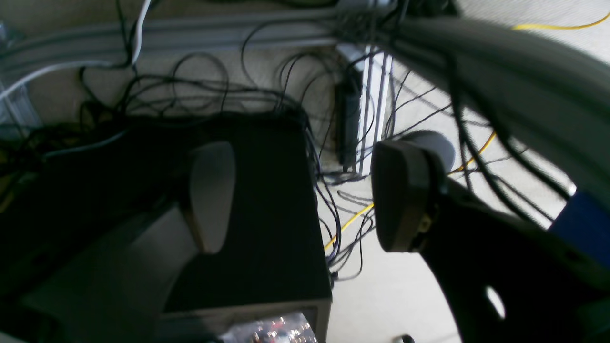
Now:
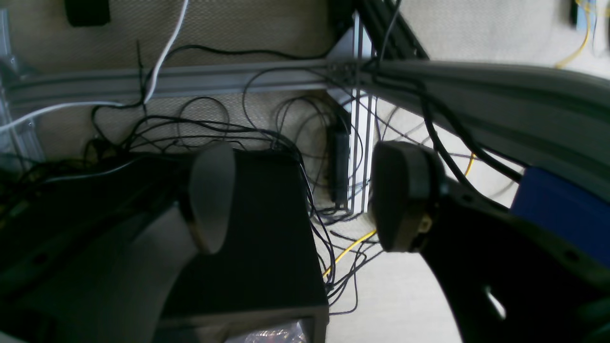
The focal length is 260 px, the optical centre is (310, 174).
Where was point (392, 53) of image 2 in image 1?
[416, 5]
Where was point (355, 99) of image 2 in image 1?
[368, 56]
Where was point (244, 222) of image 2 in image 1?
[247, 203]
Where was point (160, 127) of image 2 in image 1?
[155, 88]
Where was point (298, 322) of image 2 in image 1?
[301, 312]
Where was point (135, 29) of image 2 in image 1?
out of view
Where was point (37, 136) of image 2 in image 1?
[31, 100]
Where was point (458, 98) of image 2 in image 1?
[496, 85]
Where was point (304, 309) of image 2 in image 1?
[307, 302]
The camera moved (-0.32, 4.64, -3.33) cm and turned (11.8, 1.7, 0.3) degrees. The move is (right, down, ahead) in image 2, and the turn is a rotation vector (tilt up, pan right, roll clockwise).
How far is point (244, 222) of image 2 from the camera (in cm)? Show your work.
Same point in image 1: (247, 203)
Lens distortion: small
Without the rotation = (247, 203) rotated by (-11.8, -1.7, -0.3) degrees = (236, 260)
Shift in y = 260 - 222 = 38 px
Pixels from centre = 260 - 174 = 86 px
Depth = (focal length * move down - pixels from centre * move ahead) / shift = (260 * 4.64 - 86 * (-3.33)) / 38 = (1206.4 - (-286.38)) / 38 = 1492.78 / 38 = 39.3 cm
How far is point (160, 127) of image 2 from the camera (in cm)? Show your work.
Same point in image 1: (155, 88)
Lens distortion: small
Without the rotation = (155, 88) rotated by (-11.8, -1.7, -0.3) degrees = (151, 144)
Shift in y = 144 - 127 = 17 px
Pixels from centre = 144 - 174 = -30 px
Depth = (focal length * move down - pixels from centre * move ahead) / shift = (260 * 4.64 - (-30) * (-3.33)) / 17 = (1206.4 - 99.9) / 17 = 1106.5 / 17 = 65.1 cm
